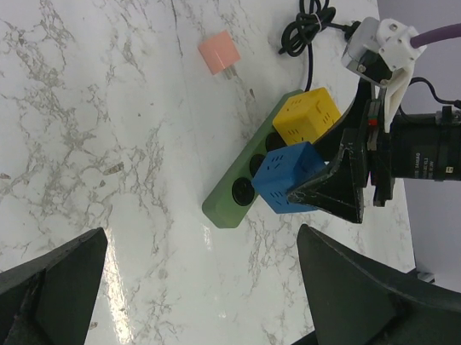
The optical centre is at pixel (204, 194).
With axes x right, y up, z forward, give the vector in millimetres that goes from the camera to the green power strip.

28, -14, 416

